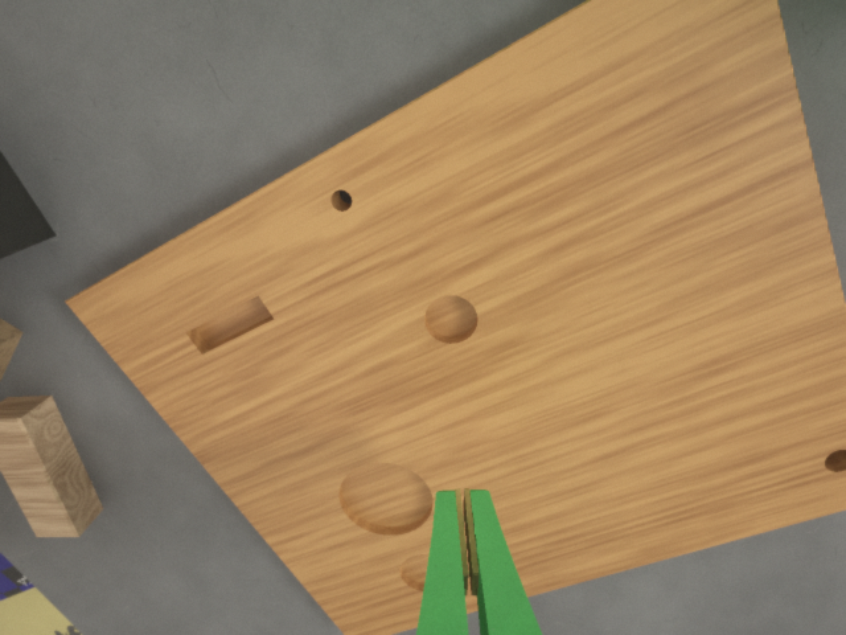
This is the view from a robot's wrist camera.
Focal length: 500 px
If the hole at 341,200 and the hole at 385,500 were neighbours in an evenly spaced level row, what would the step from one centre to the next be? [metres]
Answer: Approx. 0.10 m.
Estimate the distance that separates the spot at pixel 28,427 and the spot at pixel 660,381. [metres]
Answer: Approx. 0.21 m.
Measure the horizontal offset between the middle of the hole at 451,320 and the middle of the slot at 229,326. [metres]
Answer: Approx. 0.07 m.
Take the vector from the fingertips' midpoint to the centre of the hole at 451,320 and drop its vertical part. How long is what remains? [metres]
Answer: Approx. 0.04 m.
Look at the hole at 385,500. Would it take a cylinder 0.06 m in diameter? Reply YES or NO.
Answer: NO.
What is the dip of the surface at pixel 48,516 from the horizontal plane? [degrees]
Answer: Approx. 0 deg.
